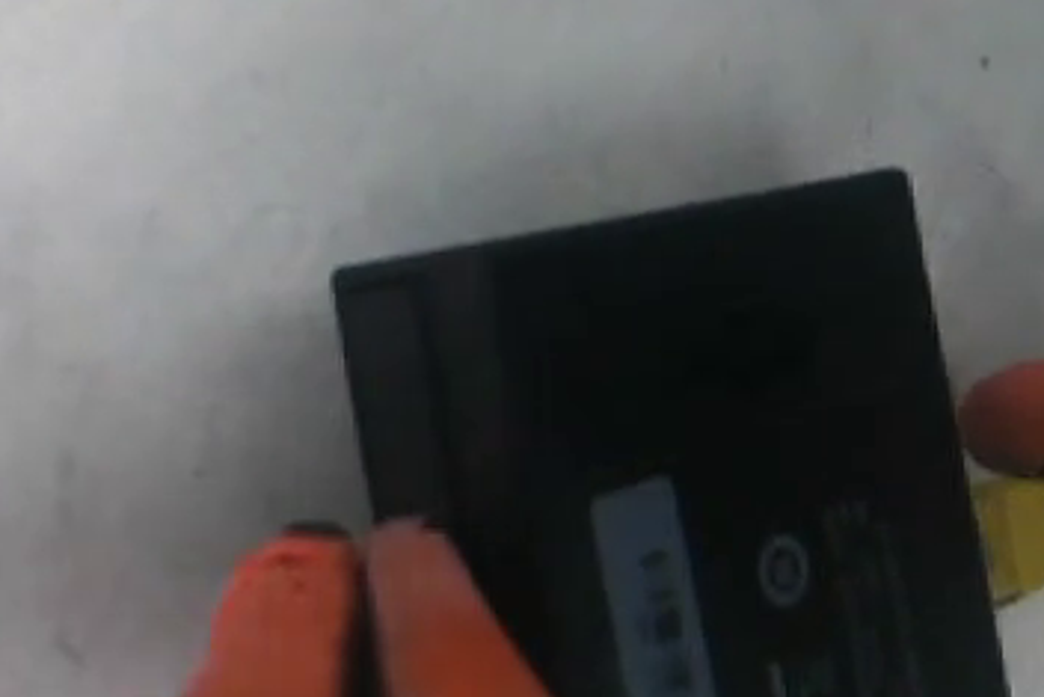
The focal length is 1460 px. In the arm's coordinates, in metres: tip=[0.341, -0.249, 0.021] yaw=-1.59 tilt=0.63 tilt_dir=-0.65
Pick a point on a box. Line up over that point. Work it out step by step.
Box: pixel (710, 487)
Where the gripper would land: (248, 594)
Offset right in the picture ≈ 0.030 m
Offset up in the picture ≈ 0.012 m
Picture right, in the arm's axes = (cos(yaw), sin(yaw)) = (cos(-1.59), sin(-1.59)) = (-0.019, -1.000)
Picture up, in the arm's axes = (-sin(yaw), cos(yaw)) = (1.000, -0.019)
Move = offset right * picture right + offset up * picture up = 0.030 * (-0.019, -1.000) + 0.012 * (1.000, -0.019) = (0.011, -0.030) m
New position = tip + move = (0.341, -0.249) + (0.011, -0.030) = (0.352, -0.279) m
Distance to move = sqrt(0.011^2 + (-0.030)^2) = 0.032 m
Already lined up (within 0.02 m)? 0.032 >= 0.02, so no
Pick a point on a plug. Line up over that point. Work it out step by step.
Plug: pixel (1033, 538)
Where the gripper would land: (248, 594)
Offset right in the picture ≈ 0.083 m
Offset up in the picture ≈ 0.006 m
Picture right, in the arm's axes = (cos(yaw), sin(yaw)) = (cos(-1.59), sin(-1.59)) = (-0.019, -1.000)
Picture up, in the arm's axes = (-sin(yaw), cos(yaw)) = (1.000, -0.019)
Move = offset right * picture right + offset up * picture up = 0.083 * (-0.019, -1.000) + 0.006 * (1.000, -0.019) = (0.004, -0.083) m
New position = tip + move = (0.341, -0.249) + (0.004, -0.083) = (0.345, -0.332) m
Distance to move = sqrt(0.004^2 + (-0.083)^2) = 0.083 m
Already lined up (within 0.02 m)? 0.083 >= 0.02, so no
